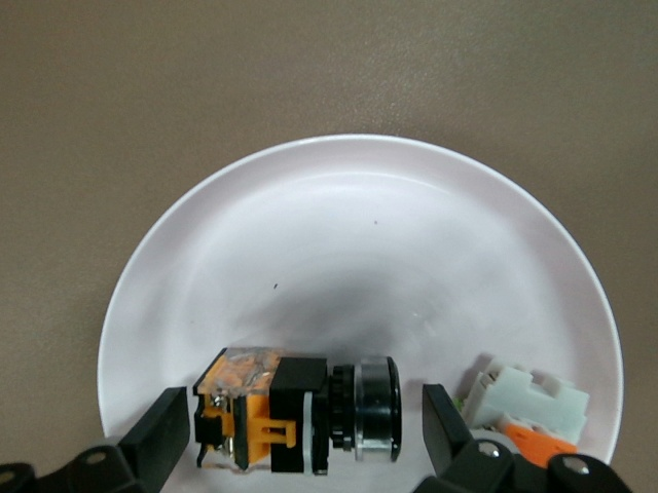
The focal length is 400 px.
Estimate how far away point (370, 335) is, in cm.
15.4
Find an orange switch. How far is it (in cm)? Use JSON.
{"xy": [299, 412], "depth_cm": 12.5}
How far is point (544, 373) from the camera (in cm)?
14.7
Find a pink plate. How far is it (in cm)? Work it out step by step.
Position in the image: (360, 236)
Endpoints: (106, 314), (612, 314)
Apparent size = 612 − 106 = 506 px
True size ≈ 17.3 cm
Distance = focal length × true size / apparent size = 400 × 17.3 / 506 = 13.7 cm
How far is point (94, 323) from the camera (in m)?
0.161
